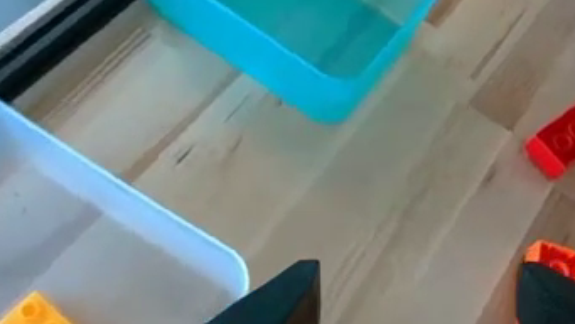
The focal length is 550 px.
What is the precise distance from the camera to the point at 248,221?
34.8cm

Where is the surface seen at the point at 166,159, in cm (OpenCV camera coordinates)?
(-7.5, -0.1, 36.6)

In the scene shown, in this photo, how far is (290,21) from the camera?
0.418 m

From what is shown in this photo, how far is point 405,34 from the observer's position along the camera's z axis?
1.123ft

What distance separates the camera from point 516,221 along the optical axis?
349 millimetres

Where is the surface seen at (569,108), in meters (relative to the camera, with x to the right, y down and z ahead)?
(0.214, -0.041, 0.390)

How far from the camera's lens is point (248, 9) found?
1.381ft

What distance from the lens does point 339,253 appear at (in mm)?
339

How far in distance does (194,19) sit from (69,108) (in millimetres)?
99

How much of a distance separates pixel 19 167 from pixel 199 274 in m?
0.128

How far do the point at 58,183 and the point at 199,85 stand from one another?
108mm

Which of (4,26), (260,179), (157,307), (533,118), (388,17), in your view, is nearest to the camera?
(157,307)

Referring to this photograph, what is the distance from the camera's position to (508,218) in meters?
0.351

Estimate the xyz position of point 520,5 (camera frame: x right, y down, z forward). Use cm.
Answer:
(19.2, -13.0, 43.4)

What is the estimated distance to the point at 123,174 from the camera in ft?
1.184

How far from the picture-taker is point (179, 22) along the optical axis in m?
0.402

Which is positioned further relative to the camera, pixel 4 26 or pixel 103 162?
pixel 4 26

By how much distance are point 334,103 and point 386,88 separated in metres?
0.064

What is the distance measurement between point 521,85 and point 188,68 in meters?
0.245

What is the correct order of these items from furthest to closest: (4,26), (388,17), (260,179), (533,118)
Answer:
(4,26), (388,17), (533,118), (260,179)

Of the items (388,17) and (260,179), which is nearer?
(260,179)

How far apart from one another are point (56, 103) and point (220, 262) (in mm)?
170
